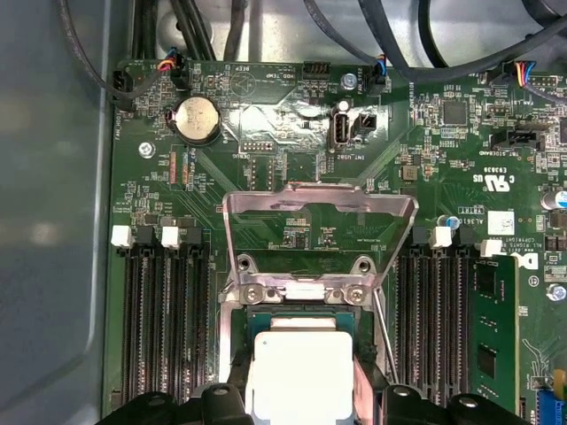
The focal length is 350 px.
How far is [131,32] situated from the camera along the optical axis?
18.1 cm

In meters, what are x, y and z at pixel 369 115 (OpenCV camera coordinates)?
(0.039, -0.046, 0.157)

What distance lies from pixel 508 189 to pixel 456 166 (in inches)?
1.10

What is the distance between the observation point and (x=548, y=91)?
17.1 cm

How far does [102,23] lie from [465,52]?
18.0 centimetres

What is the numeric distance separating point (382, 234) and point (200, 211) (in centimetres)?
8.6

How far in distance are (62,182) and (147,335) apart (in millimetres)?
75

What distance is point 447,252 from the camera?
0.16 meters

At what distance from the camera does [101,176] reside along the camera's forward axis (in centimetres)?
15.7

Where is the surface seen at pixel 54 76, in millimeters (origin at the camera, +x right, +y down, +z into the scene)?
(-80, -50, 122)

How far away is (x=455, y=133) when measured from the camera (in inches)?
6.63

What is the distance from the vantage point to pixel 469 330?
15.8cm

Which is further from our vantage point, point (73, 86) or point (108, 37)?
point (108, 37)

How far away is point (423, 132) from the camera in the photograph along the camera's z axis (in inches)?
6.62

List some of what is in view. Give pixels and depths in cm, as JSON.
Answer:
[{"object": "green stick", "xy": [492, 328], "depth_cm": 14.4}, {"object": "cpu", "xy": [299, 372], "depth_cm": 14.9}]

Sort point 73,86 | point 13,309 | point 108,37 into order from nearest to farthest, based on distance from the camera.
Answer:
point 13,309
point 73,86
point 108,37

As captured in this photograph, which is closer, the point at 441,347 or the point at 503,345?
the point at 503,345

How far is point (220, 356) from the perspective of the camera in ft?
0.52
